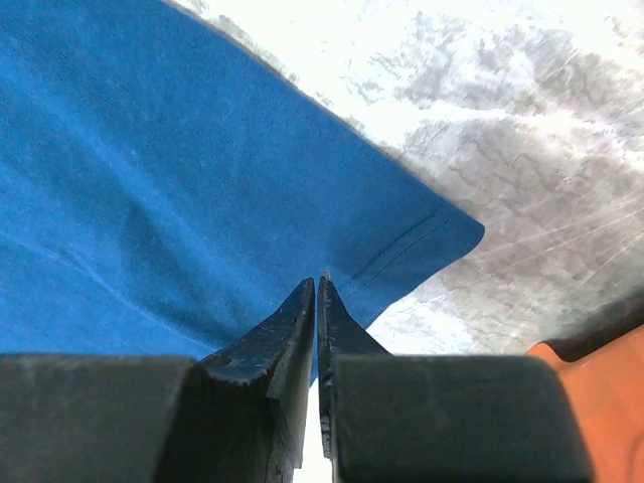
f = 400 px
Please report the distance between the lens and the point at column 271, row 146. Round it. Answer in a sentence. The point at column 271, row 146 lies at roughly 14 centimetres from the camera.
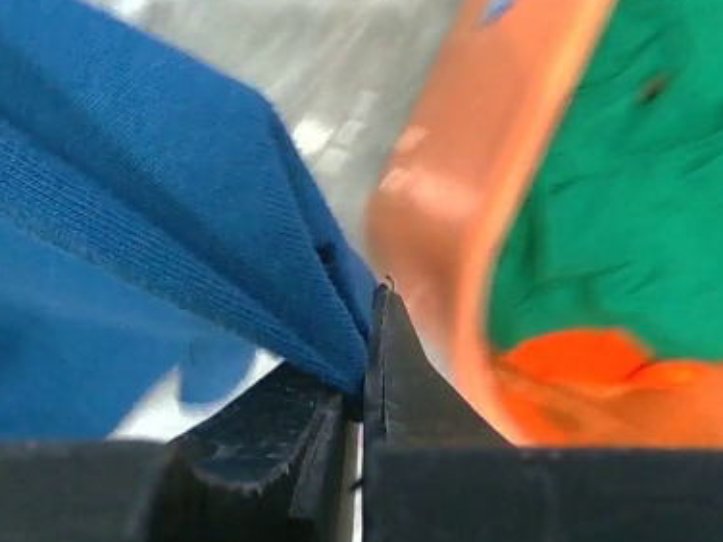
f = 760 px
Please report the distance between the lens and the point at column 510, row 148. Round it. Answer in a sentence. The point at column 510, row 148 lies at roughly 27 centimetres from the camera.
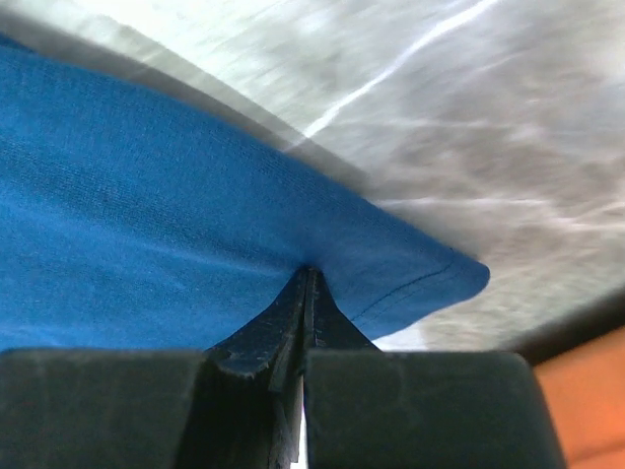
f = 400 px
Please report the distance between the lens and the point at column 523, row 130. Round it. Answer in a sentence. The point at column 523, row 130 lies at roughly 11 centimetres from the camera.
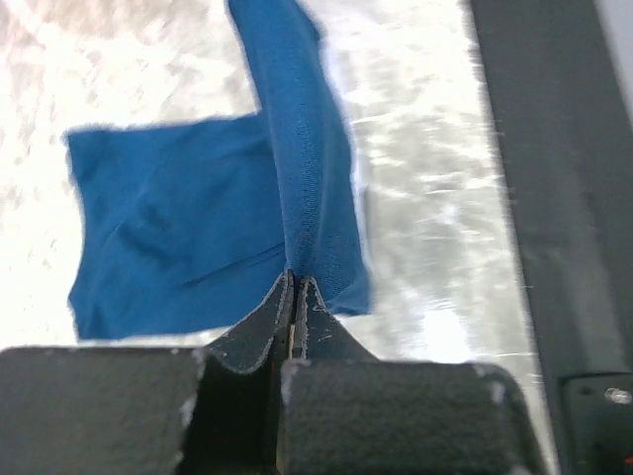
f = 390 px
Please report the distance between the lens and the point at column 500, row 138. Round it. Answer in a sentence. The point at column 500, row 138 lies at roughly 35 centimetres from the camera.
